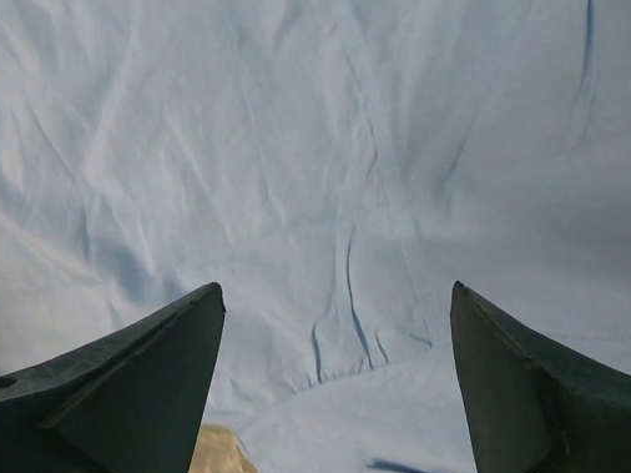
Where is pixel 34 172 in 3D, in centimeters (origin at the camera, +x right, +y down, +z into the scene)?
(-17.5, -4.0, 31.7)

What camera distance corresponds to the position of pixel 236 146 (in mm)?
241

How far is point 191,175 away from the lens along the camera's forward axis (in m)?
0.26

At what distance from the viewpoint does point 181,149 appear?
0.26 metres

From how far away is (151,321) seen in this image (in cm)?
11.5

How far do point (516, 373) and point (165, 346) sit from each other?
0.07 metres

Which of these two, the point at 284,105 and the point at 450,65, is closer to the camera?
the point at 450,65

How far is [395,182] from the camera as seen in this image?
20.8 centimetres

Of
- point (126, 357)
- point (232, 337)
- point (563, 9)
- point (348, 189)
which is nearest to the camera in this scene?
point (126, 357)

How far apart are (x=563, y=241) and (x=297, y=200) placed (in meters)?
0.12

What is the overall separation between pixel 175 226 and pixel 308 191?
0.09 metres

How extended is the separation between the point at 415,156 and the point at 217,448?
227 millimetres

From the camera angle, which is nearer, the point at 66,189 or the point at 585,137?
the point at 585,137

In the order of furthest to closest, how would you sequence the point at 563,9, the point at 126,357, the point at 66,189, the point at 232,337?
the point at 66,189 > the point at 232,337 > the point at 563,9 > the point at 126,357

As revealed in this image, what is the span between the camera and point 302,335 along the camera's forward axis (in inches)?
10.06

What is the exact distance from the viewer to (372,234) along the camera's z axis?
0.723 ft

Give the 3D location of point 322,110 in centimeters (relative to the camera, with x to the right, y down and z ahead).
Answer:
(0.3, -5.5, 21.4)

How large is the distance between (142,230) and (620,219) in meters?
0.24

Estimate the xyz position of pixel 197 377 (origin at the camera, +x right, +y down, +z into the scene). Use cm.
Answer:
(-3.0, 3.6, 12.8)

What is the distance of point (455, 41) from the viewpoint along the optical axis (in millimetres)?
181

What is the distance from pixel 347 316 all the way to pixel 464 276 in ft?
0.21

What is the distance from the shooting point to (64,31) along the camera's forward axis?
27.1 cm

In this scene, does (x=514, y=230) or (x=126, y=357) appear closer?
(x=126, y=357)
